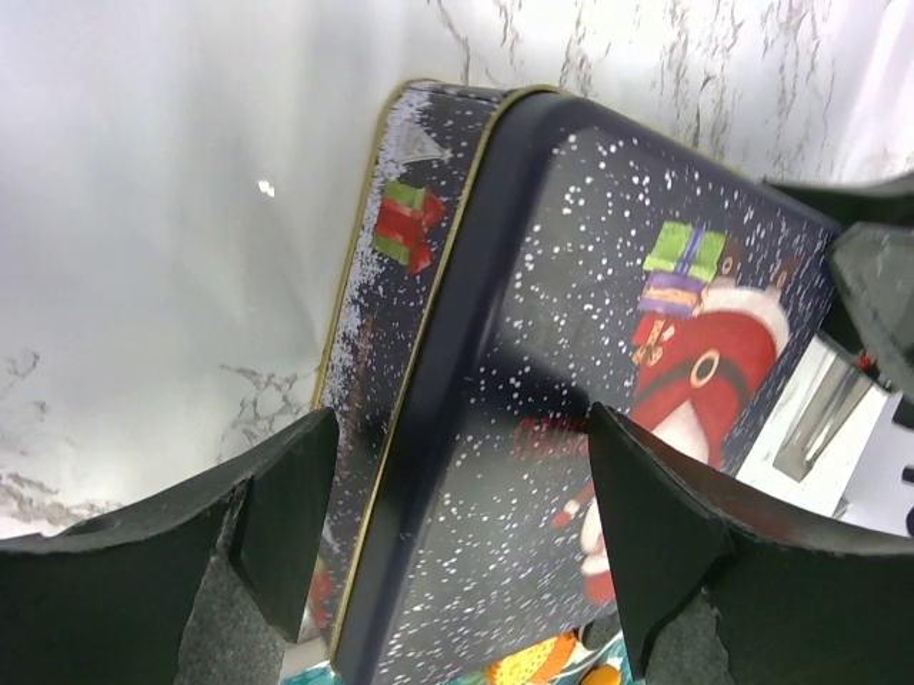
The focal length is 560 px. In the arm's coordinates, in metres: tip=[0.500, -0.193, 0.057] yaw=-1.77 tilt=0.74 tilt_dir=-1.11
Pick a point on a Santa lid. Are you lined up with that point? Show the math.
Santa lid: at (753, 303)
Spot straight below the gripper: (458, 414)
Error right in the picture ~ 0.098 m
Error up in the picture ~ 0.016 m
Picture right, in the arm's axes = (cos(yaw), sin(yaw)) = (cos(-1.77), sin(-1.77)) = (-0.198, -0.980)
Picture up, in the arm's axes = (-sin(yaw), cos(yaw)) = (0.980, -0.198)
Move = error right * picture right + error up * picture up = 0.098 * (-0.198, -0.980) + 0.016 * (0.980, -0.198) = (-0.004, -0.099) m
Target = tip + move = (0.500, -0.193) + (-0.004, -0.099) = (0.496, -0.292) m
Distance to move = sqrt((-0.004)**2 + (-0.099)**2) = 0.099 m
Lined up (within 0.02 m)? 0.099 >= 0.02, so no
